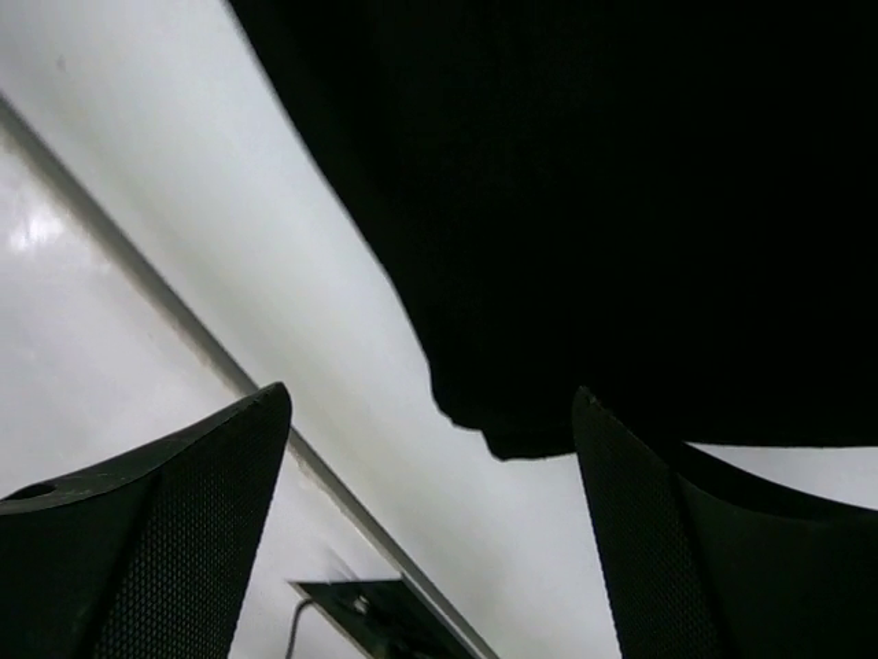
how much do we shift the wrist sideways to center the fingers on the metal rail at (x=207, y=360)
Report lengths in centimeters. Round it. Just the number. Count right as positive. -13
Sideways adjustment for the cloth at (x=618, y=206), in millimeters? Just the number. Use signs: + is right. 60
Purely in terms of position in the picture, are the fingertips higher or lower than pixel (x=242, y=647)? higher
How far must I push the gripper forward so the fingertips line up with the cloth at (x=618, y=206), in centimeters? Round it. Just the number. 6
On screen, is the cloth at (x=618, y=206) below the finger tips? no
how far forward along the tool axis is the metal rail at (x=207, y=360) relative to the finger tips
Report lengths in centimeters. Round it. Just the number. 10
